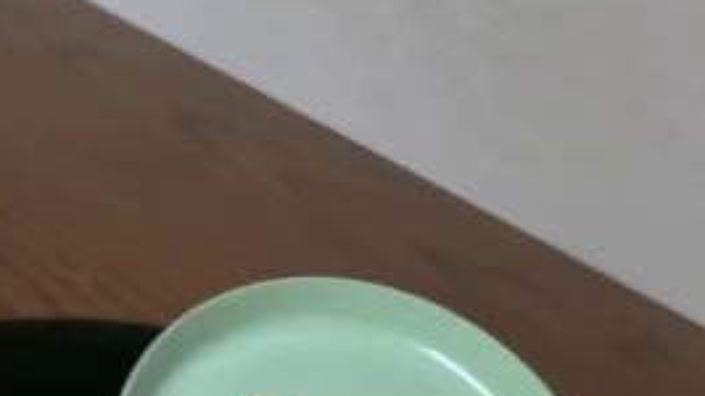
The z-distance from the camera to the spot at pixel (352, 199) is 61.2 centimetres.
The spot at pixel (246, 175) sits 58.8 centimetres from the camera.
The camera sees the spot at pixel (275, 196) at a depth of 57.6 centimetres.
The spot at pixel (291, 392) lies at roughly 37.4 centimetres from the camera.
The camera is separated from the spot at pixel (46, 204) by 46.9 centimetres.
